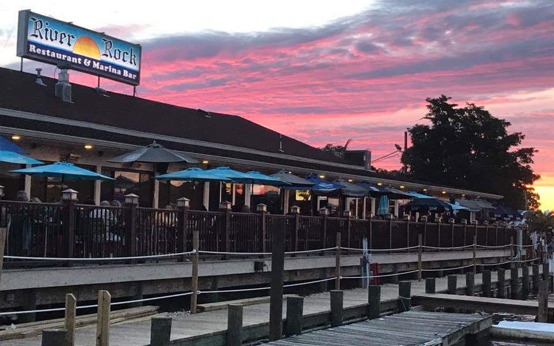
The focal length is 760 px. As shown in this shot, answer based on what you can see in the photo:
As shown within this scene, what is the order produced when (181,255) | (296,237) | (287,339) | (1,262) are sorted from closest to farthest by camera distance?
(1,262), (287,339), (181,255), (296,237)

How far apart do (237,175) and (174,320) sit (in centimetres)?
747

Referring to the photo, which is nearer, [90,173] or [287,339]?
[287,339]

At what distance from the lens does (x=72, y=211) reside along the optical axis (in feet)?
46.4

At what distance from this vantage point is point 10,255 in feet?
42.8

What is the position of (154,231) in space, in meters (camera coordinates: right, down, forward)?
(-2.58, 1.24, 16.12)

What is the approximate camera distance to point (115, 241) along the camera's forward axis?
15.1m

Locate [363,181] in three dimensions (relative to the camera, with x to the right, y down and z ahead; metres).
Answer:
(3.68, 0.38, 32.31)

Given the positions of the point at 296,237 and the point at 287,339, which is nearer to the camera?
the point at 287,339

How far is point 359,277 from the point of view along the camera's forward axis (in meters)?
22.8

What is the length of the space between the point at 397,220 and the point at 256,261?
9.86 meters

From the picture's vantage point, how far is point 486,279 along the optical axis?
24859 millimetres

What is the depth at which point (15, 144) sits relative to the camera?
17.6 meters

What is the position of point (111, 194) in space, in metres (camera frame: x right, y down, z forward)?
(-4.85, 0.63, 22.31)

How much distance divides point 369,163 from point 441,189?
5.27 m

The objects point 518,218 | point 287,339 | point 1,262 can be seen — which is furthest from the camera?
point 518,218

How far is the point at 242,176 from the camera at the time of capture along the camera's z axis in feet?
69.7

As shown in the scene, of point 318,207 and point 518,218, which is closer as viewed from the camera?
point 318,207

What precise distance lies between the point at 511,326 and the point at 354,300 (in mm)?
3787

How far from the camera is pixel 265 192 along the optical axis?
29.4 meters

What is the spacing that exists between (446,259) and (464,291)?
260 inches

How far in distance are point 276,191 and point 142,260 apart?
46.9 ft

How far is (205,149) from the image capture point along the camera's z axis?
84.4 ft
